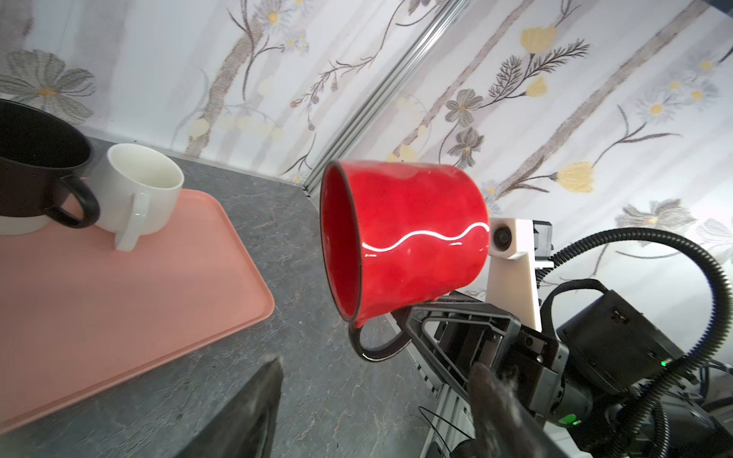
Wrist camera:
1. Which side edge of the image is the pink tray near [103, 312] not close to, right or left?
right
2. Panning a tight window horizontally from the red mug near [403, 215] toward the white mug near [143, 193]: is that a pan to the right or left?
left
3. Suppose the white mug near [143, 193] and the red mug near [403, 215] were aligned directly in front of the lens, one behind the other. Which would be hidden, the white mug near [143, 193] or the red mug near [403, 215]?
the white mug
4. Starting at the white mug near [143, 193] in the picture, which horizontal direction leads toward the red mug near [403, 215], right or left?
right
